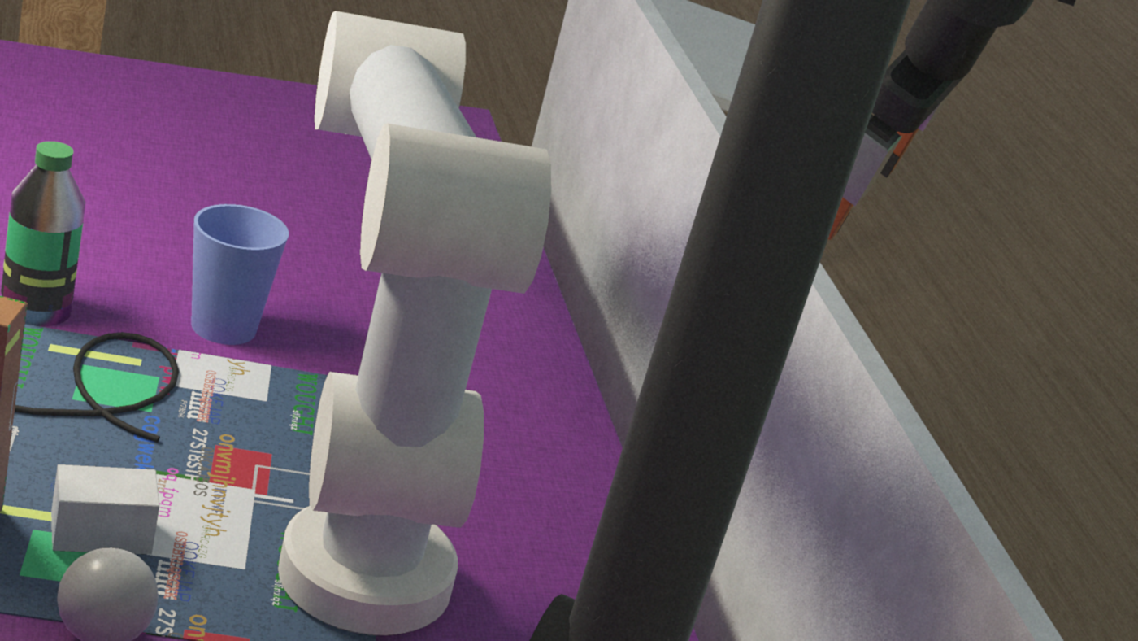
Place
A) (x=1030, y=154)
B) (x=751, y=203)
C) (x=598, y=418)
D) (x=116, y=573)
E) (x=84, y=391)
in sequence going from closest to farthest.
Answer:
(x=751, y=203) < (x=116, y=573) < (x=84, y=391) < (x=598, y=418) < (x=1030, y=154)

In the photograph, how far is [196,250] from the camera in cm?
164.6

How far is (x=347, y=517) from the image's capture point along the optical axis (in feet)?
4.47

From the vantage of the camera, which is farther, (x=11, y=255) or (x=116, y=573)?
(x=11, y=255)

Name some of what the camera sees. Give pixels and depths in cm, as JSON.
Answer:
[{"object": "block", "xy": [104, 509], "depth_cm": 136.3}, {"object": "cup", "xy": [233, 270], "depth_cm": 163.4}]

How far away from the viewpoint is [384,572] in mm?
1378

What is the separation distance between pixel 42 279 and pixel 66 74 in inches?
21.73

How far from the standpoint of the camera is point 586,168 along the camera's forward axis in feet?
6.94

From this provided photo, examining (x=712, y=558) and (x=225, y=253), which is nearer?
(x=712, y=558)

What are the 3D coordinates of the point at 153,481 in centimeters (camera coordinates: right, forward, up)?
(-30.6, 139.8, -11.8)

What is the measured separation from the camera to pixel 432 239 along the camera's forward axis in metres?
1.22

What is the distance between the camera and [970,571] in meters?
1.21

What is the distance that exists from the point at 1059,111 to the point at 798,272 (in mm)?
4260

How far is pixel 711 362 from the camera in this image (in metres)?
0.98

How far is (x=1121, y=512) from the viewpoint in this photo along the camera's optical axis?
3206 millimetres

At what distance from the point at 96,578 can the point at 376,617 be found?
20.8 cm

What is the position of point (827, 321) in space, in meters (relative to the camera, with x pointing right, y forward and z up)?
(0.200, 1.462, -0.001)

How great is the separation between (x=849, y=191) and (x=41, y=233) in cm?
69.2
